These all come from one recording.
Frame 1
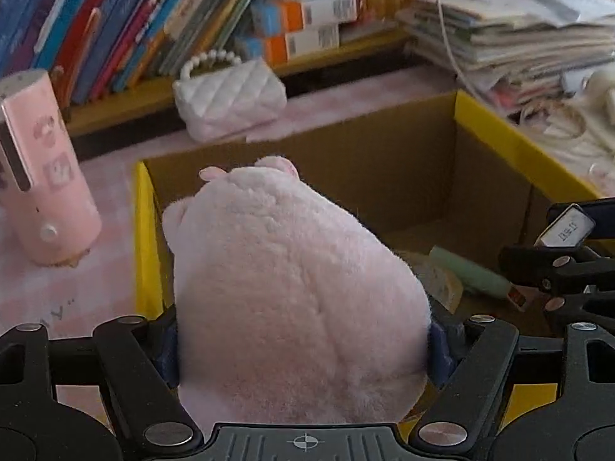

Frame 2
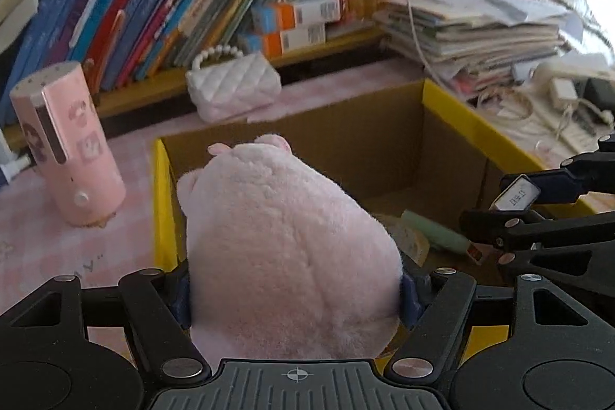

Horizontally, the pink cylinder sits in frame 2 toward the left.
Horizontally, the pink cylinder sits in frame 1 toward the left.
